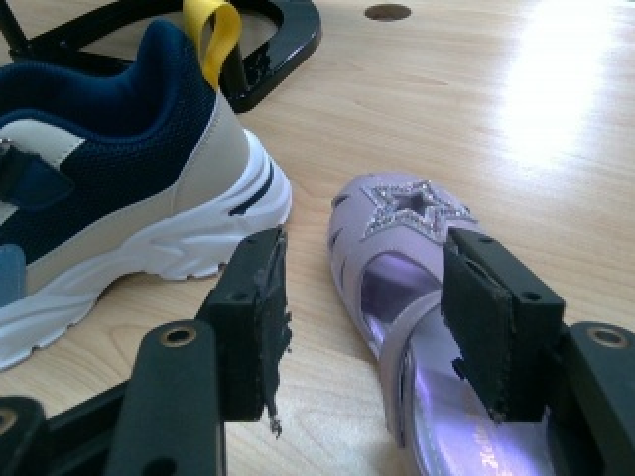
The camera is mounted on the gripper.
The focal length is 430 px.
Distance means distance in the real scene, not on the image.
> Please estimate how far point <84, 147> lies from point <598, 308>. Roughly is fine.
23 cm
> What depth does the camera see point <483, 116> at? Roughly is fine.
30 cm
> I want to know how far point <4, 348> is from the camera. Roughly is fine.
19 cm
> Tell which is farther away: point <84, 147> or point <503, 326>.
Point <84, 147>
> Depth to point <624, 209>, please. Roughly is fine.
23 cm
